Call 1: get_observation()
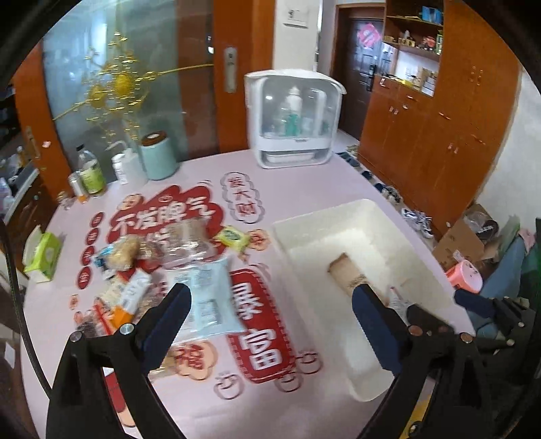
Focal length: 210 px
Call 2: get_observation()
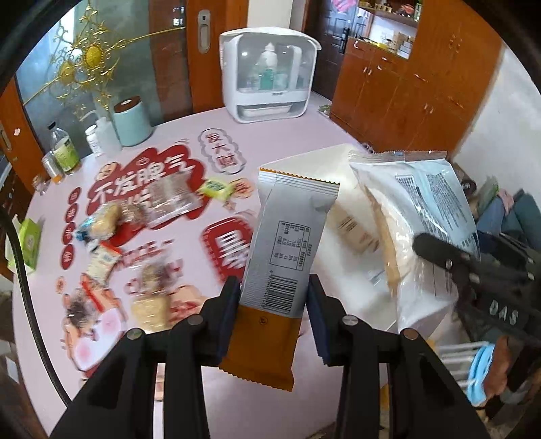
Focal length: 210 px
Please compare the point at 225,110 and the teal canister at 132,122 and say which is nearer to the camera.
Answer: The teal canister at 132,122
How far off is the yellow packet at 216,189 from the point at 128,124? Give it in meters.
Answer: Approximately 0.361 metres
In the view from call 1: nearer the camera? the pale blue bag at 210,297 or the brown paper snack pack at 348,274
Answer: The pale blue bag
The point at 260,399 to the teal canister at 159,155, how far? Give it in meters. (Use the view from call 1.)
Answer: Approximately 0.622 metres
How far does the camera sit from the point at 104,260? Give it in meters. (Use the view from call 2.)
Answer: Approximately 0.285 metres
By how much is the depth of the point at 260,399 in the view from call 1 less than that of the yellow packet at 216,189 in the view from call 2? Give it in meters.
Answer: 0.162 metres
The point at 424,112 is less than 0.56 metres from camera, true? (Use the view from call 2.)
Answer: No
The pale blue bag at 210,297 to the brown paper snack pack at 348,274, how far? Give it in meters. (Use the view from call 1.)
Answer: Approximately 0.251 metres
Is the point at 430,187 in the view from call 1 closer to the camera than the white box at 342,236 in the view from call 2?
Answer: No
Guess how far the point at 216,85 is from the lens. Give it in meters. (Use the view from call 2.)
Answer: Approximately 0.556 metres
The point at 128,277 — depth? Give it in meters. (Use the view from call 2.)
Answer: Approximately 0.291 metres
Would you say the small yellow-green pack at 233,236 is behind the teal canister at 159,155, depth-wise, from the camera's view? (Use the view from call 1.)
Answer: No
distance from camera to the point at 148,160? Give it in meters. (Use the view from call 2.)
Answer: Approximately 0.450 metres
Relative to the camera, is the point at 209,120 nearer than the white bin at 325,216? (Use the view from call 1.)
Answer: No
